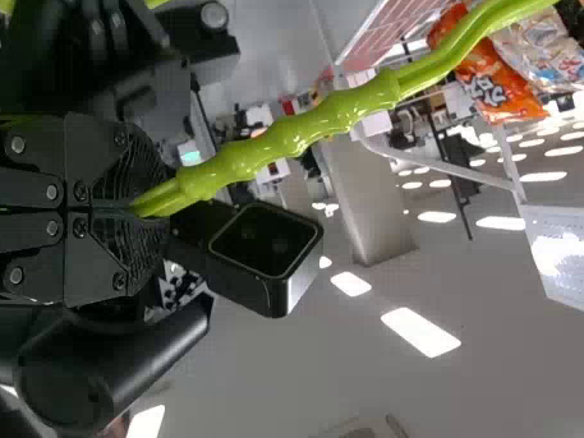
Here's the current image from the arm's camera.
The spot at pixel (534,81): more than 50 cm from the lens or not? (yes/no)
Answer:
yes
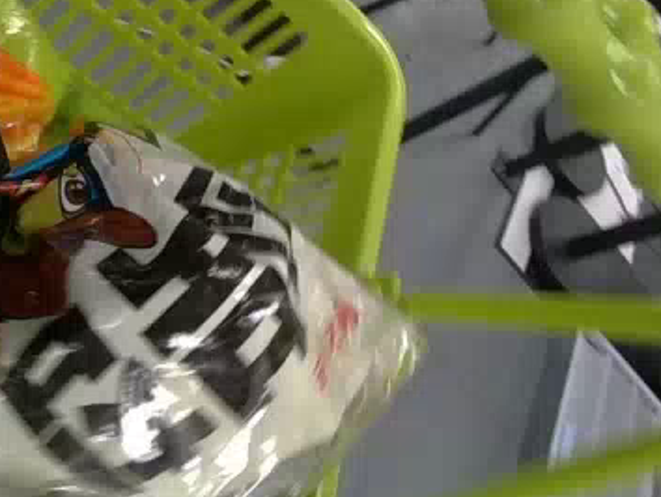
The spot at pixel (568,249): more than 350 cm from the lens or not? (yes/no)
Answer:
no
